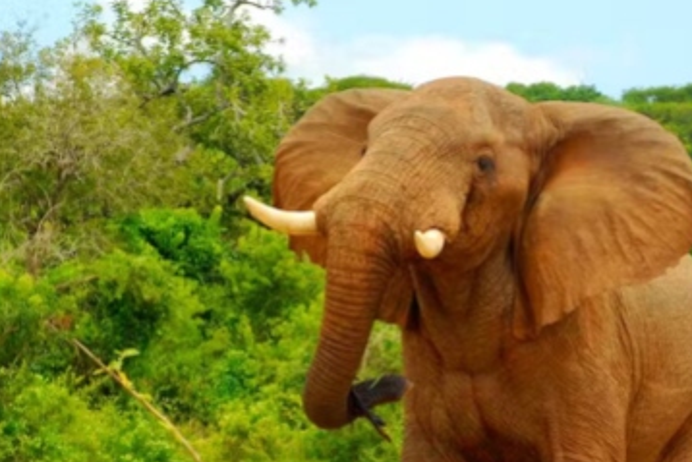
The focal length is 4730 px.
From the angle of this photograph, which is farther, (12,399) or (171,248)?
(171,248)

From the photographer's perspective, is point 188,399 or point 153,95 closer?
point 188,399

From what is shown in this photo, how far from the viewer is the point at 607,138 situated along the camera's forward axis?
54.8ft

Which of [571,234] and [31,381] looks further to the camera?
[31,381]

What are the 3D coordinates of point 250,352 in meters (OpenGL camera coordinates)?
(-1.01, -1.28, -49.84)

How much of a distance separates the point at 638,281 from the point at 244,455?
82.2 feet

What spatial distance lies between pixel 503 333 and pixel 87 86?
45457mm

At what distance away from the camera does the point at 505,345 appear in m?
16.0

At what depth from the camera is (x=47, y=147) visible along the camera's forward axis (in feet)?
195

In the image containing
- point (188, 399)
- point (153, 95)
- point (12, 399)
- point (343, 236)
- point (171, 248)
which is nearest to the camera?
point (343, 236)

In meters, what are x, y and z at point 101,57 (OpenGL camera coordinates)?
(-3.72, 2.65, -72.16)

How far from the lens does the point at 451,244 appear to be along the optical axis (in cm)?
1555

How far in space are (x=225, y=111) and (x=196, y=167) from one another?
1.84 m

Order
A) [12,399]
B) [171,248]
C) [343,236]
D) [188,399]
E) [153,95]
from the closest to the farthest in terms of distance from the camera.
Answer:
[343,236] → [12,399] → [188,399] → [171,248] → [153,95]

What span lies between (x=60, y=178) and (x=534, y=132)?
43801mm

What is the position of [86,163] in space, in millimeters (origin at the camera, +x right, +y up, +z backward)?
(-3288, 855, -59959)

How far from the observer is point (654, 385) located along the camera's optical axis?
687 inches

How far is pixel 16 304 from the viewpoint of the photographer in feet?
107

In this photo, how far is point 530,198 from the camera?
16.4 meters

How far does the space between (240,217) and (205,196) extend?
0.60 m

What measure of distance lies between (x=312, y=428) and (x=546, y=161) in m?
26.9

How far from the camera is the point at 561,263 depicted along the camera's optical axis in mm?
15863

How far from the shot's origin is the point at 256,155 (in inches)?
2818
